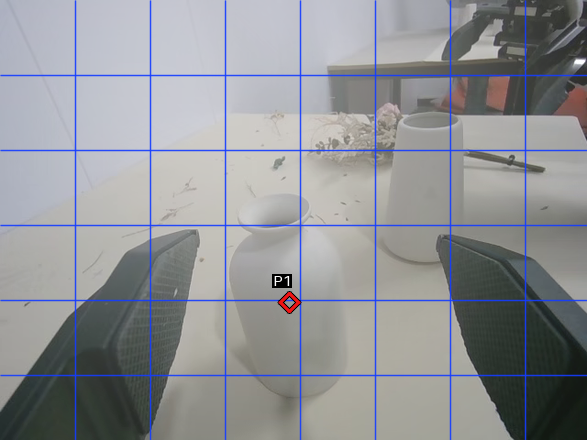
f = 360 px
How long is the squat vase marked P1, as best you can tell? 14.0 centimeters.
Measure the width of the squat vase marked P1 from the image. 6.7 centimeters.
